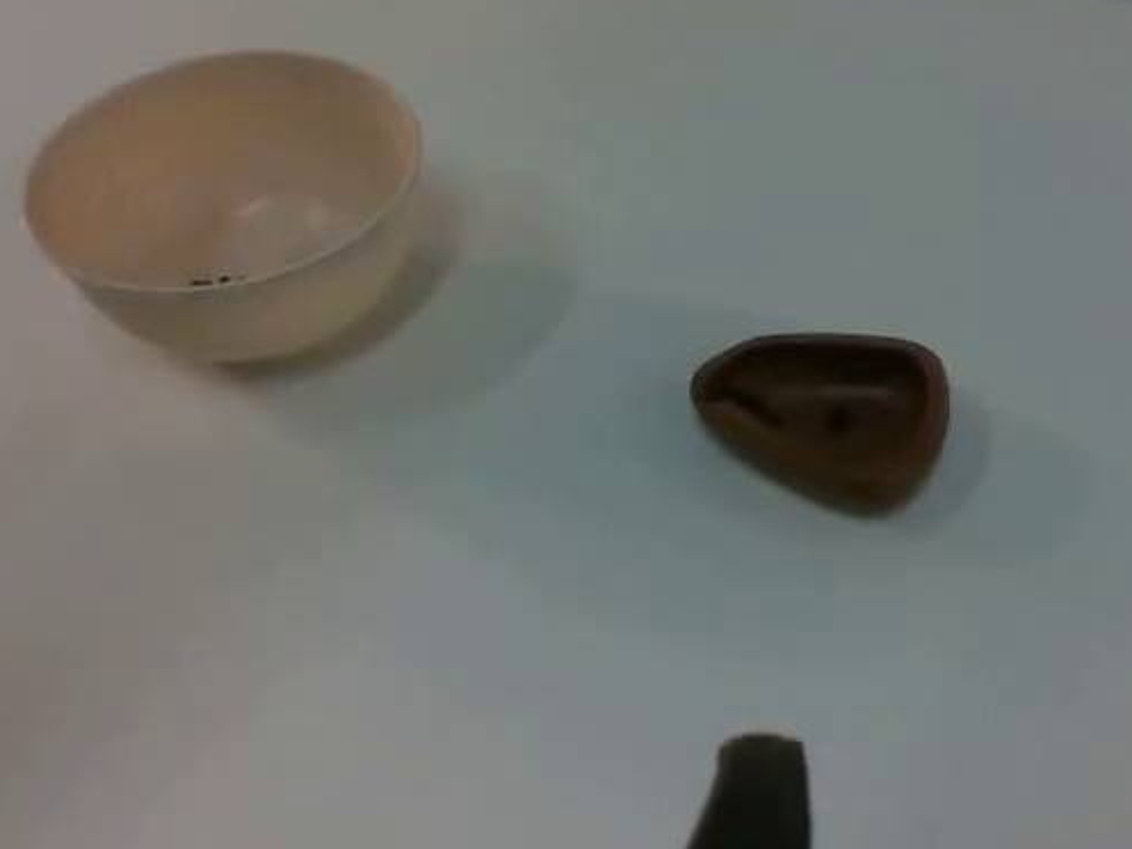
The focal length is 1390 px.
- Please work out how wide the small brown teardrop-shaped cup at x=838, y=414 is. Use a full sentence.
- The small brown teardrop-shaped cup at x=838, y=414 measures 6.2 centimeters across.
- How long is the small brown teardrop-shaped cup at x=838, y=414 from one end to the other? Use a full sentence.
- Lengthwise, the small brown teardrop-shaped cup at x=838, y=414 comes in at around 8.8 centimeters.
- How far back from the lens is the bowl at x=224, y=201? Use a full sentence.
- From the viewpoint of this photo, the bowl at x=224, y=201 is 59.3 centimeters away.
